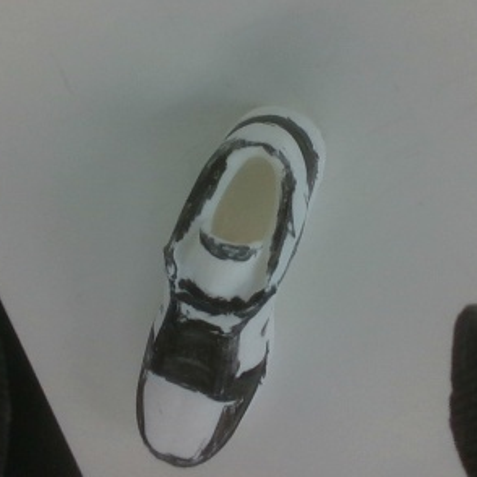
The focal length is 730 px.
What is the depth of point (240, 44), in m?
0.335
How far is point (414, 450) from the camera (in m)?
0.324
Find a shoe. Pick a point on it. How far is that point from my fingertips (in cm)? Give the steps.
Where the fingertips would meet: pixel (240, 365), depth ≈ 11.9 cm
Shoe: pixel (226, 283), depth ≈ 26.9 cm
Ahead = object depth − fingertip depth = 26.9 − 11.9 = 15.0 cm
Right of the fingertips ≈ 0.0 cm
Down from the fingertips ≈ 0.6 cm
Distance = √(ahead² + right² + down²) = √(15.0² + 0.0² + 0.6²) = 15.0 cm
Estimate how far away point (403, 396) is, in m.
0.323
